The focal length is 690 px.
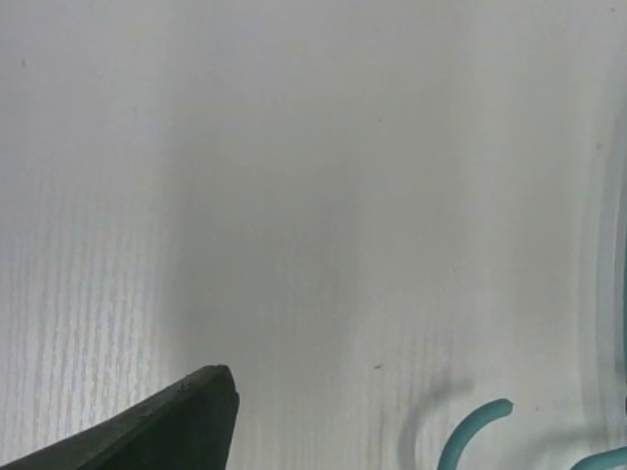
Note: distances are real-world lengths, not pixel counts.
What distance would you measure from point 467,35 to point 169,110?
11.3cm

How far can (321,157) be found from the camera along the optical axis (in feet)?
0.83

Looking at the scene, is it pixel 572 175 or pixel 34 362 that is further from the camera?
pixel 572 175

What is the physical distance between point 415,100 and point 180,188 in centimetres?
9.0

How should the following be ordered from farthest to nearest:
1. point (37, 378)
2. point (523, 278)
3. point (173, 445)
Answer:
point (523, 278), point (37, 378), point (173, 445)

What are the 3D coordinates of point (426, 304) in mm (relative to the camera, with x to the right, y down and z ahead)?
(42, 26, 253)

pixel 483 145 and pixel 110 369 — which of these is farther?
pixel 483 145

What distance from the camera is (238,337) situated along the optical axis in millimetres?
244

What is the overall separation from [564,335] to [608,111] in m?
0.09

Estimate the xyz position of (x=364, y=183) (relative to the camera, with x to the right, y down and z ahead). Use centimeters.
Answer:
(1.9, -1.9, 25.4)

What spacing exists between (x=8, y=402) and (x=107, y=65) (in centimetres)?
11.3

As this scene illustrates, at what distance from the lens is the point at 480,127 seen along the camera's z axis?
26.1 centimetres

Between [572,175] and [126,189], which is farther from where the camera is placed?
[572,175]

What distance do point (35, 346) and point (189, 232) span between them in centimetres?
6.0

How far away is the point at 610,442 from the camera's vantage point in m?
0.26

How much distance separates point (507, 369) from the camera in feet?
0.84

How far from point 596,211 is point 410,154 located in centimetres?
8.1

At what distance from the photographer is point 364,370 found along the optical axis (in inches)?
9.79

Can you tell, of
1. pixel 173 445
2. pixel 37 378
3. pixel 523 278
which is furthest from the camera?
pixel 523 278

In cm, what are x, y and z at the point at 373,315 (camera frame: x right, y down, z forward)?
(2.2, 2.9, 25.0)

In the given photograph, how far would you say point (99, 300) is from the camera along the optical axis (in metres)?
0.24

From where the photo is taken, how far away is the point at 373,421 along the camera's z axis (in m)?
0.25

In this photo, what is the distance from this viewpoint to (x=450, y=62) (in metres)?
0.26
